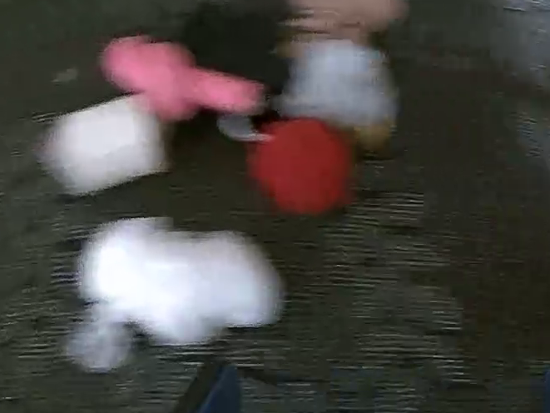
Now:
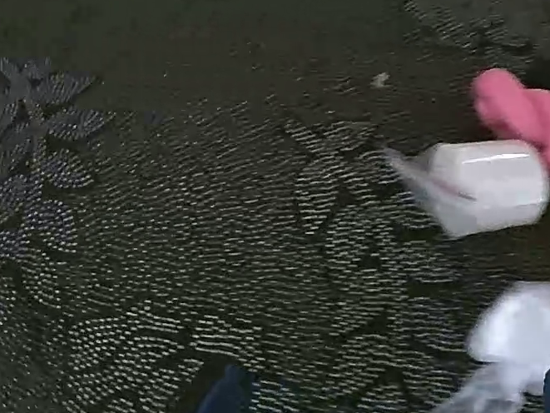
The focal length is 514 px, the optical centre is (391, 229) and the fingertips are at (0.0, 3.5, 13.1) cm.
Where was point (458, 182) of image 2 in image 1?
[66, 145]
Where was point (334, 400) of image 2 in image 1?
out of view
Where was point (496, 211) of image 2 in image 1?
[96, 164]
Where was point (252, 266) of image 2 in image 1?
out of view
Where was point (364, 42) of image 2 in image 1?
[65, 44]
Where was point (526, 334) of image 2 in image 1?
[112, 270]
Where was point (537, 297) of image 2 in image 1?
[121, 236]
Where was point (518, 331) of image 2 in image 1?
[105, 268]
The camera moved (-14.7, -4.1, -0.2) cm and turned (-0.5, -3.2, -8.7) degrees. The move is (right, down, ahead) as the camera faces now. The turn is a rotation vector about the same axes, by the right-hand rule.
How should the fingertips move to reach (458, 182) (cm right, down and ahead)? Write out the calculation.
Same point in image 1: (66, 145)
Lens distortion: too large to triangulate
Estimated depth ≈ 19.4 cm
Right of the camera = (x - centre x) * depth / focal length = (458 - 391) * 19.4 / 514 = 2.5 cm
Down from the camera = (y - centre y) * depth / focal length = (182 - 229) * 19.4 / 514 = -1.8 cm
Offset = (right, down, depth) - fingertips = (2.5, -1.8, 19.4) - (0.0, 3.5, 13.1) = (2.5, -5.3, 6.3) cm
Between the fingers? no
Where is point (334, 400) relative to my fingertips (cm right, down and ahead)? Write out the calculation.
Same point in image 1: out of view, so can't triangulate
Estimated depth ≈ 18.5 cm
Right of the camera ≈ -2.2 cm
Down from the camera ≈ 6.4 cm
Offset = (right, down, depth) - fingertips = (-2.2, 6.4, 18.5) - (0.0, 3.5, 13.1) = (-2.2, 2.9, 5.4) cm
Between the fingers? no
